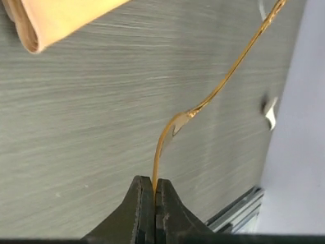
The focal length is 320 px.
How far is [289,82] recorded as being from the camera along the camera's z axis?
2.620 feet

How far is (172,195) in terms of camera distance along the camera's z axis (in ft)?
0.366

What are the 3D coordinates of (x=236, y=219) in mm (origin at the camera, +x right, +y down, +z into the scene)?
(173, 228, 747)

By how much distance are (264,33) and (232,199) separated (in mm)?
352

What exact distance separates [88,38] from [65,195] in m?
0.148

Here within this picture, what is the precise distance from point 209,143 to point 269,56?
23.6cm

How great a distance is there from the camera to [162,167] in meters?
0.432

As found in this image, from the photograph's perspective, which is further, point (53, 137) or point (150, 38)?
point (150, 38)

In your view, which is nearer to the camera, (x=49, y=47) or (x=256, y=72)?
(x=49, y=47)

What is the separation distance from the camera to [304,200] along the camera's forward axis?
0.828m

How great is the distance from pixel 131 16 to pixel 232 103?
0.297m

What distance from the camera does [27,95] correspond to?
249mm

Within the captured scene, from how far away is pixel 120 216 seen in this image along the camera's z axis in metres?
0.091

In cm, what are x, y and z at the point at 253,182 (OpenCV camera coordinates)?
(22.6, 14.9, 79.2)

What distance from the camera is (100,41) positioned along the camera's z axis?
0.293 metres

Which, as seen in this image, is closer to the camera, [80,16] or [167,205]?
[167,205]

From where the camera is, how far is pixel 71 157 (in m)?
0.300

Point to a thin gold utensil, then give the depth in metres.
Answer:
(225, 76), 0.505 metres
